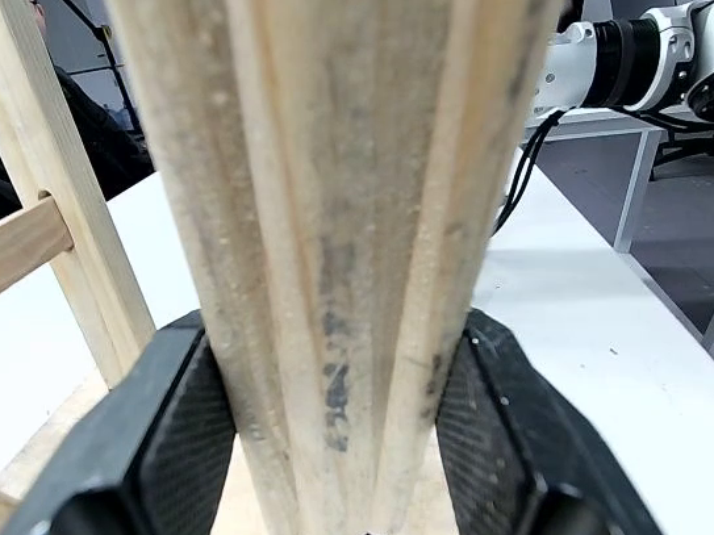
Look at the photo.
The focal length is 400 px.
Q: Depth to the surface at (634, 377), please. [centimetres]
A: Roughly 24.3 centimetres from the viewpoint.
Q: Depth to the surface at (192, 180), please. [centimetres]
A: Roughly 5.3 centimetres from the viewpoint.
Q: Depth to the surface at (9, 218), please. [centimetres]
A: Roughly 18.1 centimetres from the viewpoint.
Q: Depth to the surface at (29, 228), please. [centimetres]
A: Roughly 18.5 centimetres from the viewpoint.
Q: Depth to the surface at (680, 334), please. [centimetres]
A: Roughly 27.0 centimetres from the viewpoint.
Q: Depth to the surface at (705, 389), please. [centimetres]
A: Roughly 23.0 centimetres from the viewpoint.
